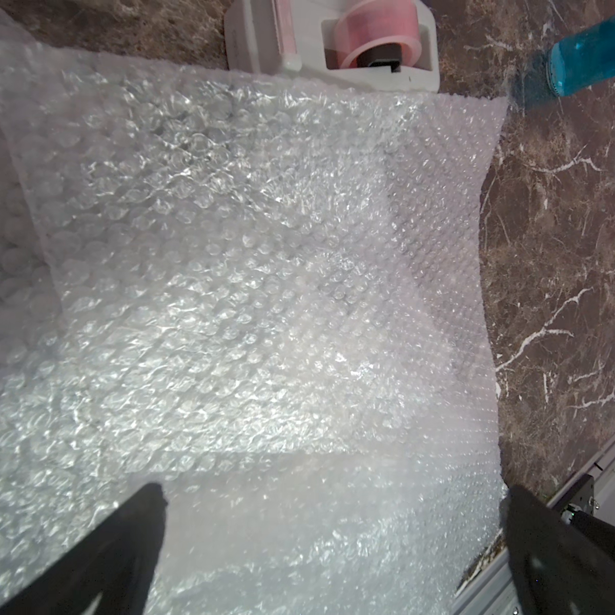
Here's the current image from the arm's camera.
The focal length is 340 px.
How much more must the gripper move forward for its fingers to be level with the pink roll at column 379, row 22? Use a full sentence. Ignoring sideways offset, the pink roll at column 379, row 22 is ahead of the fingertips along the gripper's pointing direction by 145 mm.
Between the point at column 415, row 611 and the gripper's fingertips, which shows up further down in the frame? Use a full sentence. The point at column 415, row 611 is further down in the frame.
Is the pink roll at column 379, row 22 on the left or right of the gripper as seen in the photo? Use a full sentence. Aligning the TCP with the pink roll at column 379, row 22 requires a shift to the right.
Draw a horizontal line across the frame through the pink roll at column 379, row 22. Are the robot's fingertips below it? Yes.
